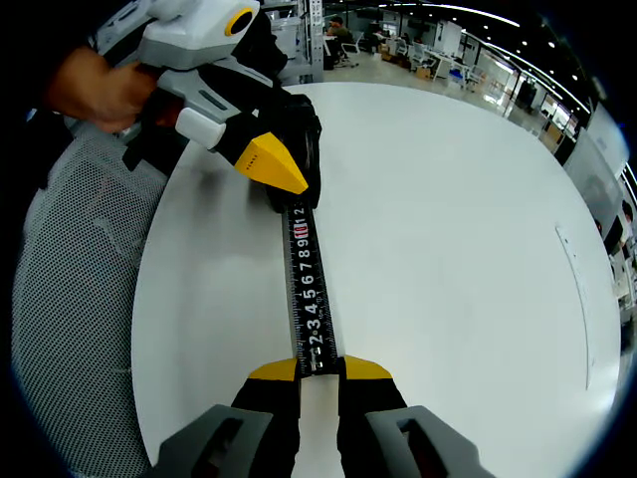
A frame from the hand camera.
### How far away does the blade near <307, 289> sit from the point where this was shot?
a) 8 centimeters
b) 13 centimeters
b) 13 centimeters

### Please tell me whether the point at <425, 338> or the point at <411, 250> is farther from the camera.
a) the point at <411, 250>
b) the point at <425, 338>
a) the point at <411, 250>

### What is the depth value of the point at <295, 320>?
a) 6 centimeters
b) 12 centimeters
b) 12 centimeters

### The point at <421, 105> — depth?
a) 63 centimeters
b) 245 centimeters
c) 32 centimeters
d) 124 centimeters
c) 32 centimeters

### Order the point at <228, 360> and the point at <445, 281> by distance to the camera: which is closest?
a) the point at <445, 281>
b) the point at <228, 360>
b) the point at <228, 360>

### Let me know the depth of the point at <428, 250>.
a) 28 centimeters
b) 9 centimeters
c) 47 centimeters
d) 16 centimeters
d) 16 centimeters

